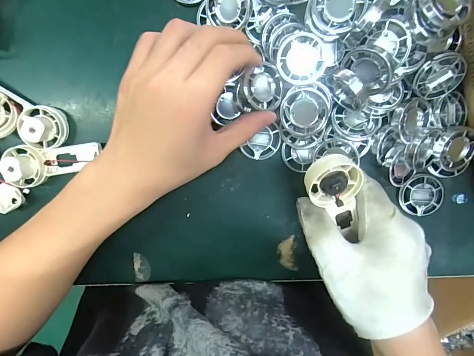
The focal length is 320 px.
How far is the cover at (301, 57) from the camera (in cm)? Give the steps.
Opposite edges: (301, 31), (301, 85)
True span: about 4.3 cm
Span in pixels = 85 - 31 = 54 px
Distance from the camera = focal length * true span / span in pixels = 320 * 4.3 / 54 = 25.5 cm
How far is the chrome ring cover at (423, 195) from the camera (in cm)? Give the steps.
Opposite edges: (398, 195), (444, 195)
True span: about 4.3 cm
Span in pixels = 444 - 398 = 46 px
Distance from the camera = focal length * true span / span in pixels = 320 * 4.3 / 46 = 29.9 cm
